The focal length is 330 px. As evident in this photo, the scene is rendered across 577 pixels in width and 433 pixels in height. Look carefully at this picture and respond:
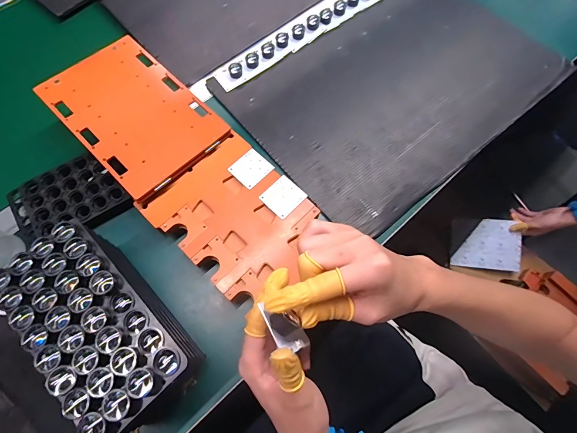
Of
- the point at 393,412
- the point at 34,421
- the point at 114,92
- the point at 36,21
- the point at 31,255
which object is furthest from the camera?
the point at 36,21

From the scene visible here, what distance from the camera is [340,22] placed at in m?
0.583

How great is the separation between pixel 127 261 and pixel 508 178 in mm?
1533

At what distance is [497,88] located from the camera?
0.545 m

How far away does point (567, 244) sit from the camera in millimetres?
1122

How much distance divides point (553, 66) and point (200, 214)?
596 mm

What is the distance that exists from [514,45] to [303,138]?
0.405 metres

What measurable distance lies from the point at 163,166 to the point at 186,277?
14.8 centimetres

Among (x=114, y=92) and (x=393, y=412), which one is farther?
(x=393, y=412)

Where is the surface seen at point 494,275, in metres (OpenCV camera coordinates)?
(0.575, 0.165, 0.983)

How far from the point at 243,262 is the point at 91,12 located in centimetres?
57.6

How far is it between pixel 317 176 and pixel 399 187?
11.4 cm

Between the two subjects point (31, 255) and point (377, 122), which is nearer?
point (31, 255)

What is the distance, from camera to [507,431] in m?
0.461

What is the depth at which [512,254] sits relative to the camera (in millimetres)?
970

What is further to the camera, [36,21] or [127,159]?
[36,21]

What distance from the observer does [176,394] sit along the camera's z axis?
0.367m

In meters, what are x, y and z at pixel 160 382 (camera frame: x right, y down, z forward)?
(-0.114, 0.146, 0.283)

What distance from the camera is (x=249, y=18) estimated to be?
580mm

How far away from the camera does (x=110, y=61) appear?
46.3 centimetres

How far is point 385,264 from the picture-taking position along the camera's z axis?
253mm

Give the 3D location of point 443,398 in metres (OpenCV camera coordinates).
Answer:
(0.222, 0.263, 0.498)

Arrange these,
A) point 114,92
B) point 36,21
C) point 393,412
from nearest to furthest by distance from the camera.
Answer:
point 114,92, point 393,412, point 36,21
